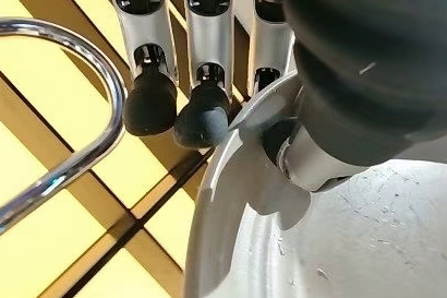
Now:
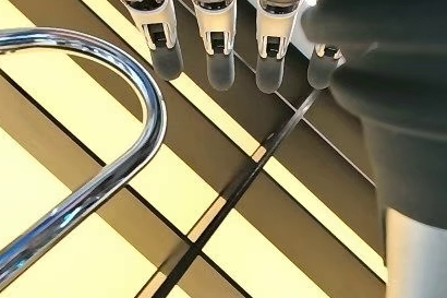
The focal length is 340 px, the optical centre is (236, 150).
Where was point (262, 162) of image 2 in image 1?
[207, 155]
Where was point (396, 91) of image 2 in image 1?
on the gripper
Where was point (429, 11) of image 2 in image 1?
on the gripper
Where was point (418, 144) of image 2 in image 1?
on the gripper
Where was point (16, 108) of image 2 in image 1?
out of view
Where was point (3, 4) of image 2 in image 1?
out of view
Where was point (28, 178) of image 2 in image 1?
out of view
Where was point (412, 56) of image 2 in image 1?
on the gripper
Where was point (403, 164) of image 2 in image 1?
on the gripper
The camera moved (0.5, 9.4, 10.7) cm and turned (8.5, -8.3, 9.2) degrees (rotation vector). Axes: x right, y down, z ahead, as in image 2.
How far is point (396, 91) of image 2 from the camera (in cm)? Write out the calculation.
In image 1: it moves with the camera, so can't triangulate
Depth by eye ≈ 6.0 cm
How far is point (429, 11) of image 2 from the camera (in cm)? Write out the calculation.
In image 1: it moves with the camera, so can't triangulate
Depth by eye ≈ 5.1 cm
